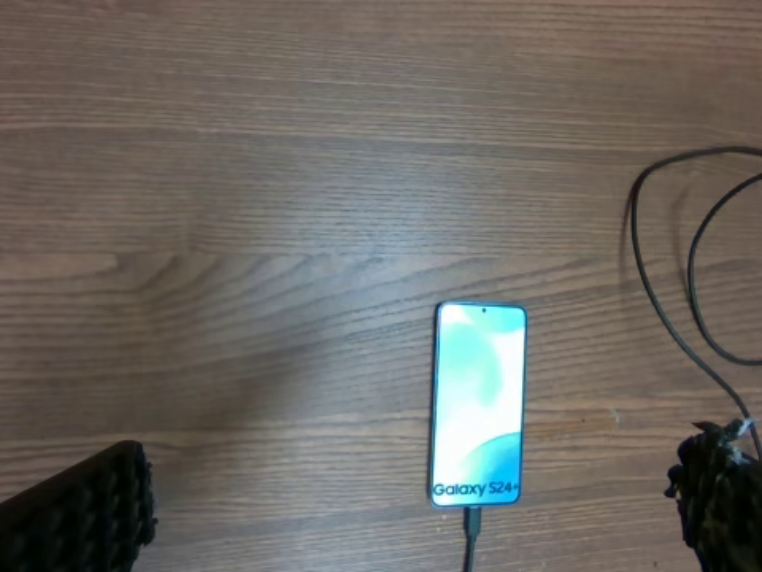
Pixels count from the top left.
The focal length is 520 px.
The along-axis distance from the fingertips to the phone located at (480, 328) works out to 28.1 centimeters.
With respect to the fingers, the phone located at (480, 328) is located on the right.
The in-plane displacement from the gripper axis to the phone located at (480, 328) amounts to 6.2 centimeters to the right and 13.6 centimeters down.
